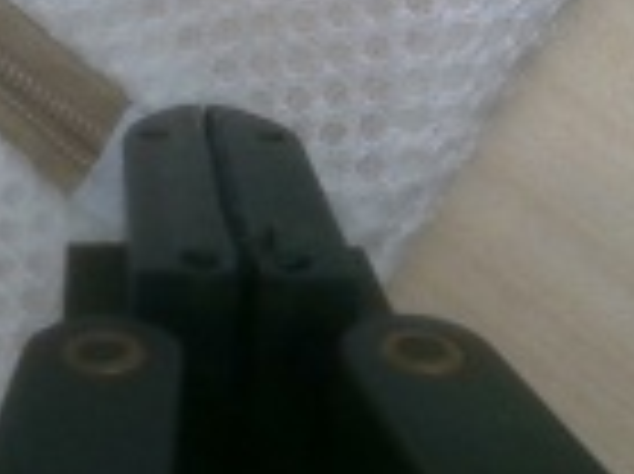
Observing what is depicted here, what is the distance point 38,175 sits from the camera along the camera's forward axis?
10.7 cm

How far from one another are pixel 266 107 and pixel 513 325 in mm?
36

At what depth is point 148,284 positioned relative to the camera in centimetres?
7.0

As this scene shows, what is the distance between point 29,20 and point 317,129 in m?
0.034

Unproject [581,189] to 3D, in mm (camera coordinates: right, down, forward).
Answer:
(28, -6, 116)

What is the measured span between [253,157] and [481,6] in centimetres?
3.6

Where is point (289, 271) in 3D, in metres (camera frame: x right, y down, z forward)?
(-0.002, 0.002, 0.070)

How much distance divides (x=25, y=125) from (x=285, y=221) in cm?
4.4

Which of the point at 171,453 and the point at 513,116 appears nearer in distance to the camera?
the point at 171,453

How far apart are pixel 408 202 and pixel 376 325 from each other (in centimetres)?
4.1

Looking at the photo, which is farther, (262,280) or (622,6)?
(622,6)

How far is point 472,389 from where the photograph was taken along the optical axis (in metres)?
0.065

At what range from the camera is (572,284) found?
0.384 ft

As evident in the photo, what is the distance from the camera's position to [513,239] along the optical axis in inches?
4.58

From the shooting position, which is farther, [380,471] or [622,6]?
[622,6]

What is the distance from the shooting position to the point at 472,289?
117 mm

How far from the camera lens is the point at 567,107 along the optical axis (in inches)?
4.55

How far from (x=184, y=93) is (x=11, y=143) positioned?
0.067 ft

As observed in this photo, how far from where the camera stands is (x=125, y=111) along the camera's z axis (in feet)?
0.353

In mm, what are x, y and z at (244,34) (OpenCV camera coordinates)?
(-8, -22, 108)

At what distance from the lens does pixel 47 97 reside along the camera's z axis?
0.350ft
